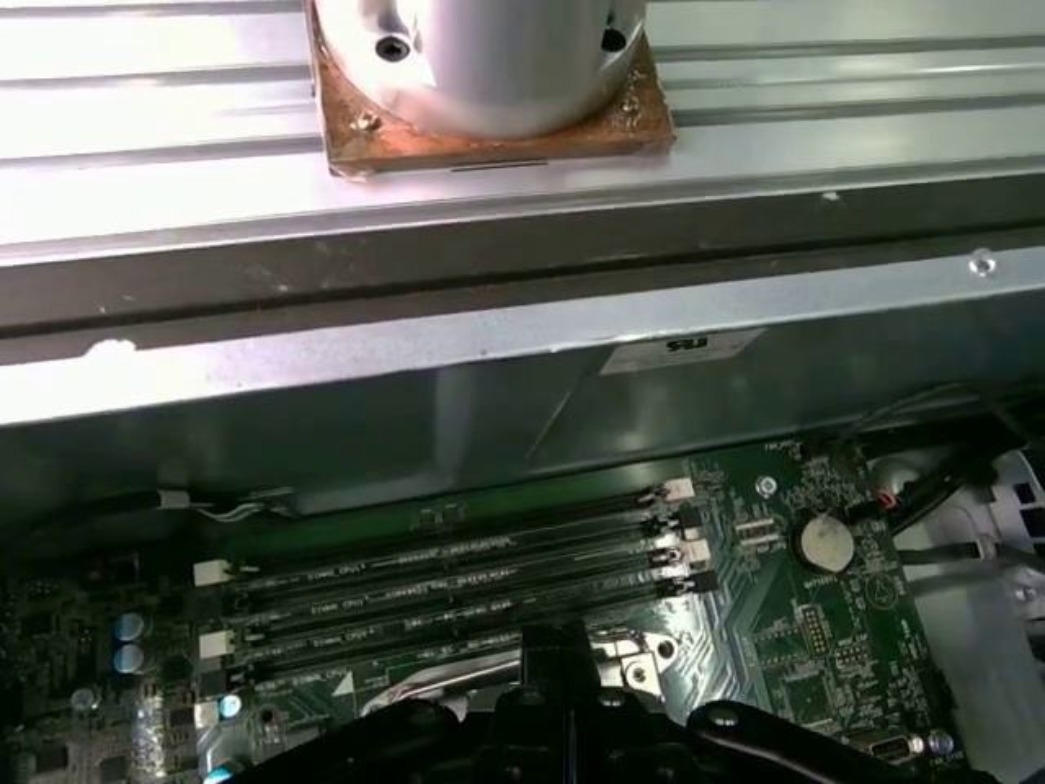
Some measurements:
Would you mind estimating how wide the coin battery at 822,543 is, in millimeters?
21 mm
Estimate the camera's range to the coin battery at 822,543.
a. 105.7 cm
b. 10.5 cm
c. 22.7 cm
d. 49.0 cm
c. 22.7 cm
